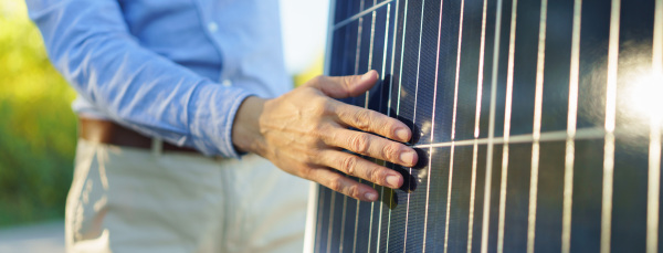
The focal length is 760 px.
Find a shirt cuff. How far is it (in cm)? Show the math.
Position in the image: (214, 118)
Opposite edges: (211, 155), (217, 84)
Size in the image = √((217 − 211)² + (155 − 84)²) = 71 px
Physical size ≈ 7.8 cm
Depth = focal length × physical size ÷ size in the image = 760 × 7.8 ÷ 71 = 83.5 cm
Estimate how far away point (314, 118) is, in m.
0.71
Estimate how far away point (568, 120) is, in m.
0.51
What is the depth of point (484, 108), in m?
0.57
